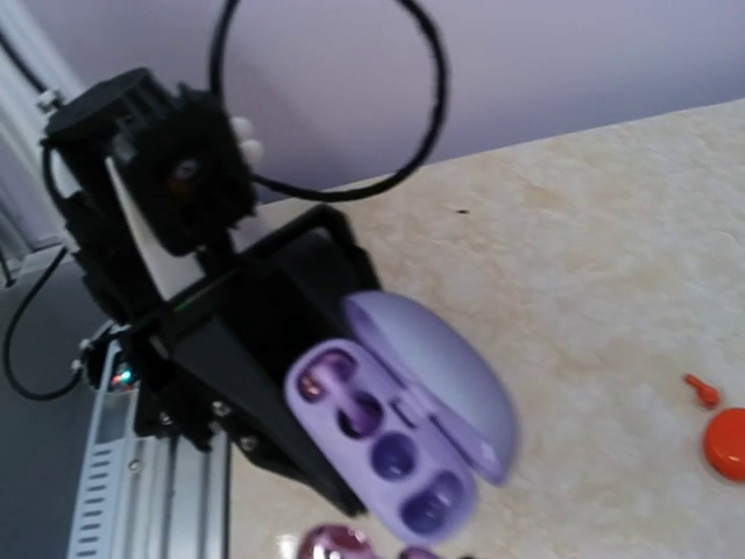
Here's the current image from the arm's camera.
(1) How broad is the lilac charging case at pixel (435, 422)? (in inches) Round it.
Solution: Looks like 2 inches.
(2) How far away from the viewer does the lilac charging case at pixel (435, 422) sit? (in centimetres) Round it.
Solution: Looks like 16 centimetres.
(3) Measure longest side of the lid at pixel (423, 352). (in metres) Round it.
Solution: That's around 0.06 metres.
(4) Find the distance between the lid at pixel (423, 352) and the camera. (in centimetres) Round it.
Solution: That's 14 centimetres.
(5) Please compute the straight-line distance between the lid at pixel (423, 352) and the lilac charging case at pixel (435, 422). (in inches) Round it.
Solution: About 1 inch.
